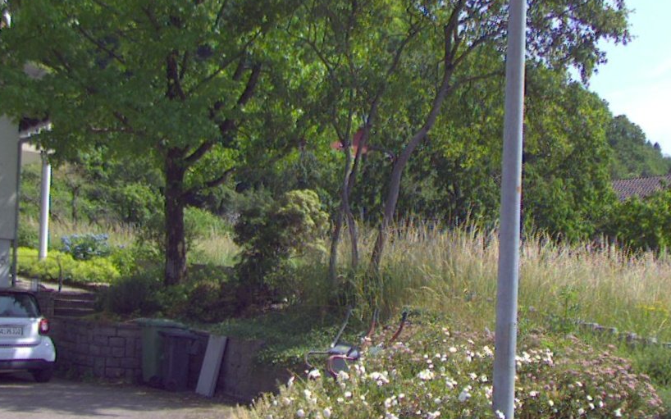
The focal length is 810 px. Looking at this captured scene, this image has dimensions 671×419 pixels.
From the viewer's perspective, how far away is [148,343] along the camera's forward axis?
12632 mm

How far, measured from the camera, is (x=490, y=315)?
34.6 ft

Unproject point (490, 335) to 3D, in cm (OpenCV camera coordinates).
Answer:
(167, 134, 903)

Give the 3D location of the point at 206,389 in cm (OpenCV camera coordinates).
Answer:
(-194, 258, 1190)

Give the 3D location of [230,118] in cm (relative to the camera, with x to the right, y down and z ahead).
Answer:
(-197, -163, 1527)

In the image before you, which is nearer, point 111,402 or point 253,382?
point 111,402

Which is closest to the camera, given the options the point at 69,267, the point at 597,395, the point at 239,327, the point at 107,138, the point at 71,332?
the point at 597,395

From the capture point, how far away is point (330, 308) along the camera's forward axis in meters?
12.2

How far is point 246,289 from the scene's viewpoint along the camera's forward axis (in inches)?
560

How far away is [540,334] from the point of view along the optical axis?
346 inches

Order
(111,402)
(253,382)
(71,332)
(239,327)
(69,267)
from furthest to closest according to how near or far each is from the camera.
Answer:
(69,267) → (71,332) → (239,327) → (253,382) → (111,402)

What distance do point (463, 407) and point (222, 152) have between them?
12.9 metres

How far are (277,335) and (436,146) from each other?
4957 mm

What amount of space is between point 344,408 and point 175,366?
21.0 ft

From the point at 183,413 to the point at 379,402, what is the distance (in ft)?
12.6

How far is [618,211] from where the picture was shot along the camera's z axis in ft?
91.4

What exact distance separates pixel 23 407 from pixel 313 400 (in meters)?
4.69

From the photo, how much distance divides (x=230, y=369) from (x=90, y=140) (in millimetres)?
6032

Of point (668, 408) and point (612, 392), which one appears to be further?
point (668, 408)

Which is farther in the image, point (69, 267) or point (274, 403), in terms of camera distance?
point (69, 267)

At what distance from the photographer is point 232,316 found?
13.7 m

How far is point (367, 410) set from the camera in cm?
660

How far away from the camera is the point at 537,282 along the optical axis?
1022cm
